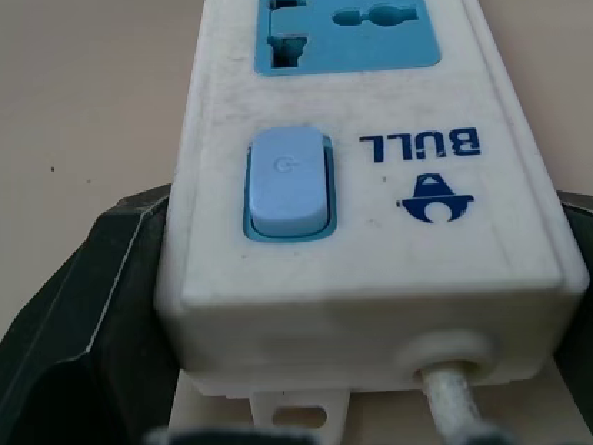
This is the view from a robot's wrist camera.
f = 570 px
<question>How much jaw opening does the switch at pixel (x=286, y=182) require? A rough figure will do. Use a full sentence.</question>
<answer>A grasp on the switch at pixel (x=286, y=182) requires a jaw opening of about 1cm.</answer>
